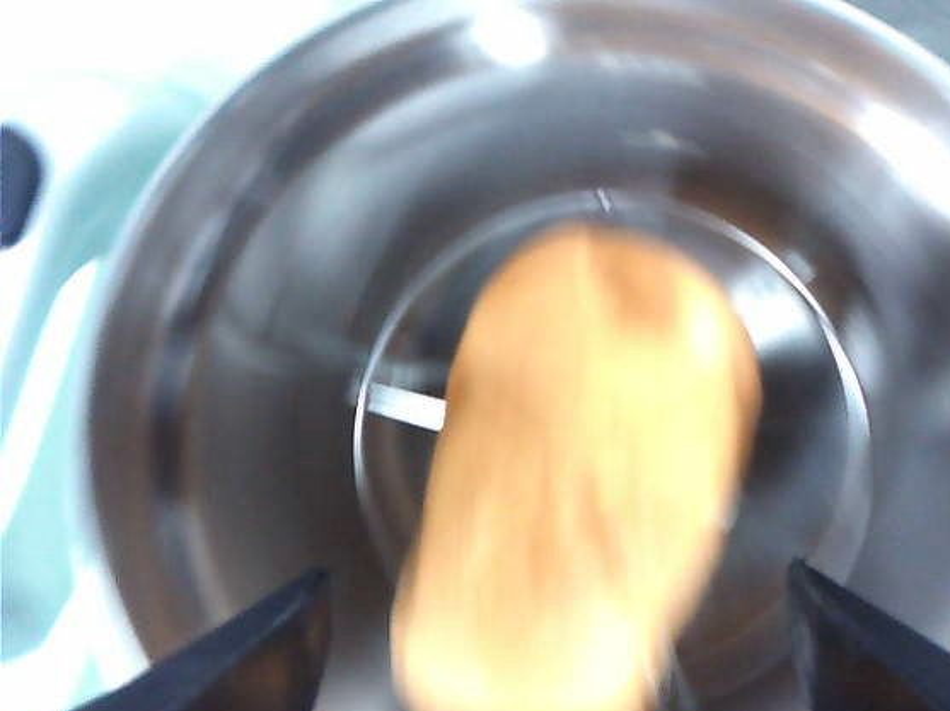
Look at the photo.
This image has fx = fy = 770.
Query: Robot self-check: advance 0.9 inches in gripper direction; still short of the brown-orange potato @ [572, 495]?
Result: no
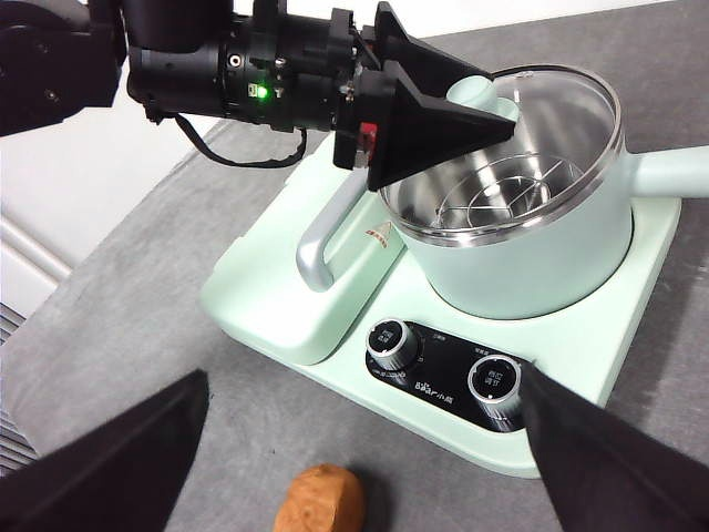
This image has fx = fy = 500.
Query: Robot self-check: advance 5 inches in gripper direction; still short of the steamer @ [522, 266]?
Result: yes
